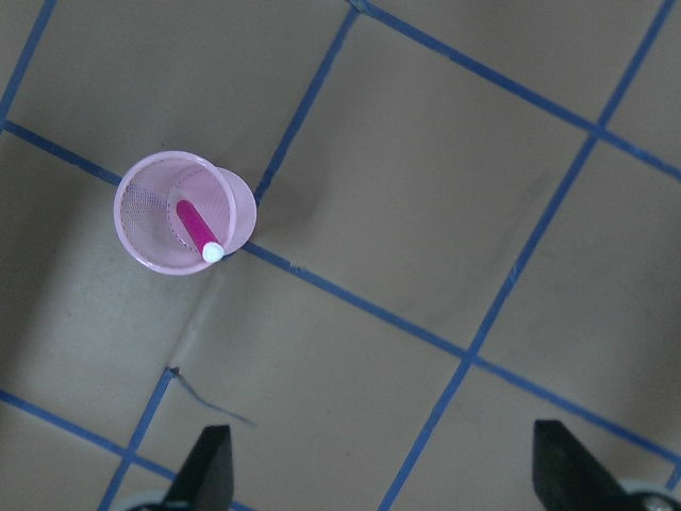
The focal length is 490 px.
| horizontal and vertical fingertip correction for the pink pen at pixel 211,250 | Left by 0.104 m and up by 0.040 m. |
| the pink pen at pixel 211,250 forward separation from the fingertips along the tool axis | 0.188 m. |
